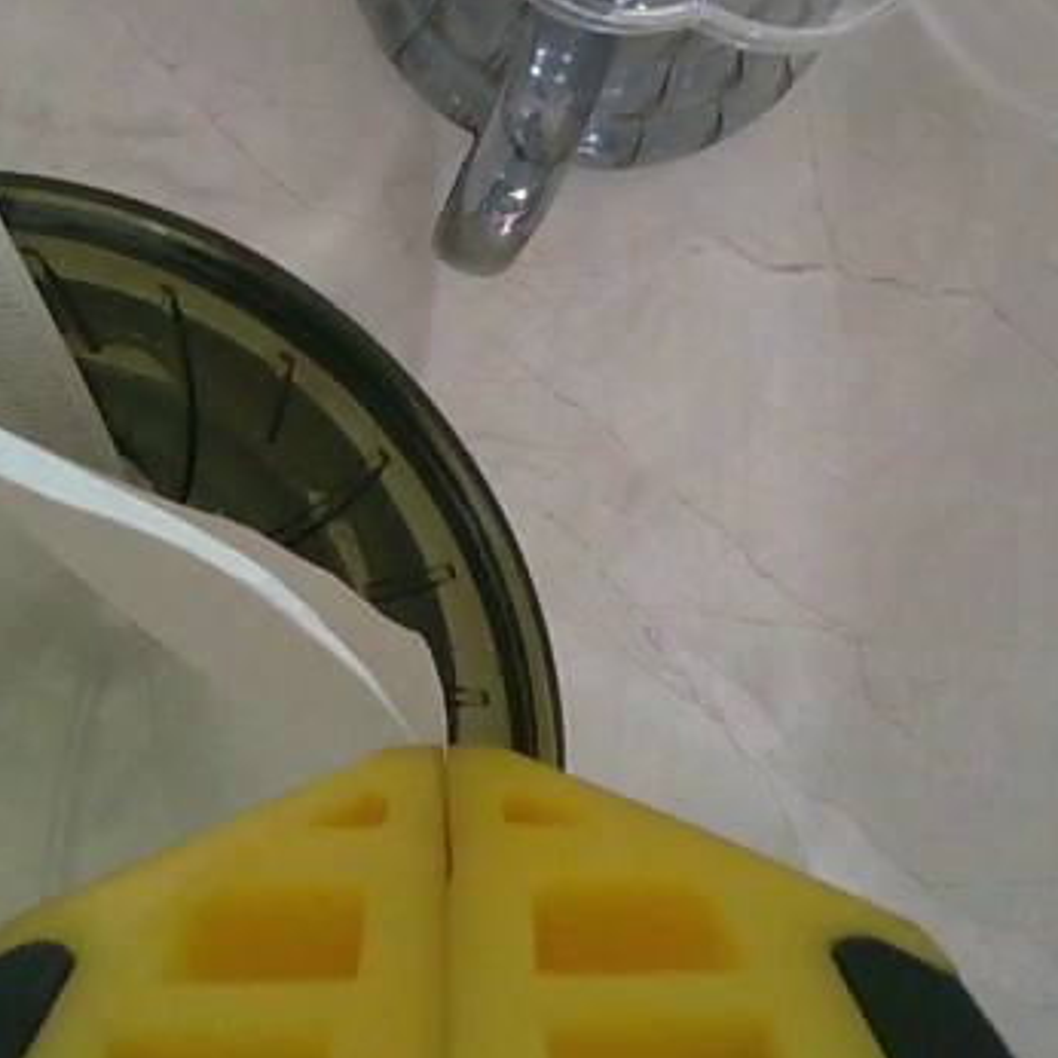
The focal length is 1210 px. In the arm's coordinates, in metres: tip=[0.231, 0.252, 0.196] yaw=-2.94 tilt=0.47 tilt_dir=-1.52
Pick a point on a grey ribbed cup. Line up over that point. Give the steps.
Grey ribbed cup: at (524, 139)
Spot straight below the gripper: (372, 522)
Gap right in the image ≈ 0.023 m
Gap up in the image ≈ 0.071 m
Image right, in the arm's axes = (cos(yaw), sin(yaw)) = (cos(-2.94), sin(-2.94)) = (-0.980, -0.200)
Image up, in the arm's axes = (-sin(yaw), cos(yaw)) = (0.200, -0.980)
Move = gap right * image right + gap up * image up = 0.023 * (-0.980, -0.200) + 0.071 * (0.200, -0.980) = (-0.008, -0.074) m
Target = tip + move = (0.231, 0.252) + (-0.008, -0.074) = (0.223, 0.178) m
Distance to move = sqrt((-0.008)^2 + (-0.074)^2) = 0.074 m
Lined up to begin with (within 0.02 m)? 0.074 >= 0.02, so no
